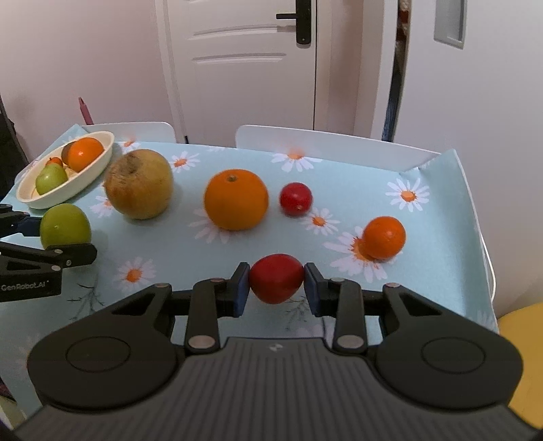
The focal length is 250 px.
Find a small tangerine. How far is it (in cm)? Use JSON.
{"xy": [382, 237], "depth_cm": 18.1}
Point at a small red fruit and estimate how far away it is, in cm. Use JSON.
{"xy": [277, 277], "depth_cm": 12.6}
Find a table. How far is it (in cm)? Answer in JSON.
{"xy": [441, 210], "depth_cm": 21.7}
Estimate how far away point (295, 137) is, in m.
0.304
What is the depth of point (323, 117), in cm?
112.9
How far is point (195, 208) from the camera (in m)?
0.251
